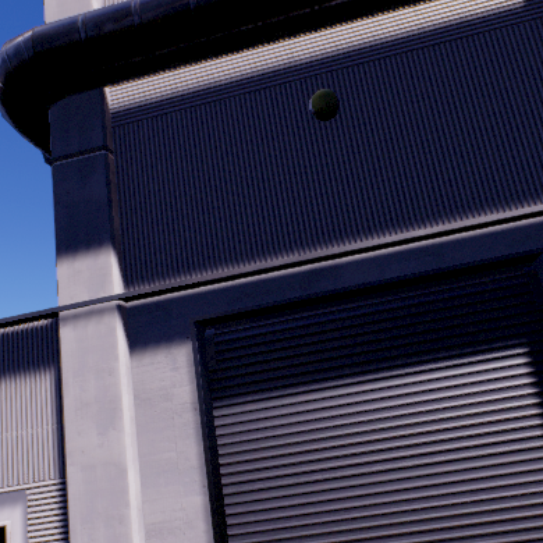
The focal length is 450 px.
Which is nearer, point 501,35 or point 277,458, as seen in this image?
point 277,458

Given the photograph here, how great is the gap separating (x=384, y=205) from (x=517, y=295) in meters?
2.26

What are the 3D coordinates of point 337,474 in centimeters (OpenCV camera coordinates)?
(92, 281, 580)

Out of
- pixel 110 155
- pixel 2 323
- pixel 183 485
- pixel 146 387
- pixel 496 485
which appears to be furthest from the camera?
pixel 110 155

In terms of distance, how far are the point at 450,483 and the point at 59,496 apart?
18.0 feet

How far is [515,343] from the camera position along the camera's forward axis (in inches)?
227

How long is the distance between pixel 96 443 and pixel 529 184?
7.03 meters

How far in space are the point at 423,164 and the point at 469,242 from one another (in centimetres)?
135

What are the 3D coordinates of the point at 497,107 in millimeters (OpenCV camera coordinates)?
(3311, -2341, 6533)

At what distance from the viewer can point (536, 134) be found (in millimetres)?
6279

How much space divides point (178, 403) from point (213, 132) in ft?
13.9

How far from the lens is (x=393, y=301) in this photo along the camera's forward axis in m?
6.36

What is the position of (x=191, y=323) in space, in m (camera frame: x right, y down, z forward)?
(-1.15, 0.80, 6.59)

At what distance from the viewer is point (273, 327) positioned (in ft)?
21.8

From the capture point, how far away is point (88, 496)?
6.01 meters

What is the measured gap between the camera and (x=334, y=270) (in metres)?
6.37

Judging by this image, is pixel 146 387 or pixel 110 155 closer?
pixel 146 387

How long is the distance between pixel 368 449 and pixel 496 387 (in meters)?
1.93

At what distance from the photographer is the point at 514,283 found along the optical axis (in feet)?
19.7

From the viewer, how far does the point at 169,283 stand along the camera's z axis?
662 centimetres

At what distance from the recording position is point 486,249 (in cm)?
596

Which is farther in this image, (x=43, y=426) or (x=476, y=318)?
(x=43, y=426)

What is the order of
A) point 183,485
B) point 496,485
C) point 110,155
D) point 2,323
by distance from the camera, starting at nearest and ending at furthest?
point 496,485 < point 183,485 < point 2,323 < point 110,155
